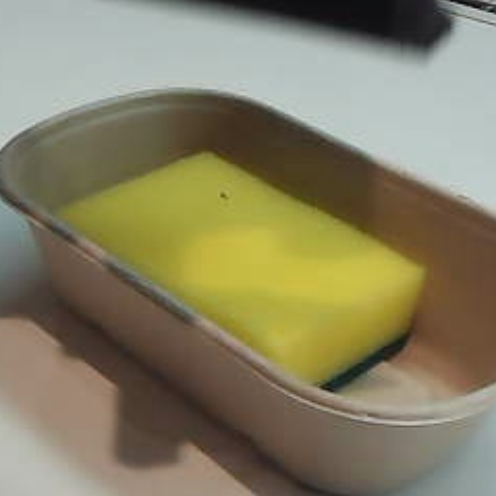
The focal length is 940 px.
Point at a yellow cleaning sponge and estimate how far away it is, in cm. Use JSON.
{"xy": [312, 291], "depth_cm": 29.0}
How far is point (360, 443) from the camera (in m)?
0.24
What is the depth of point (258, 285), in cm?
29.1
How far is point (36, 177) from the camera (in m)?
0.32
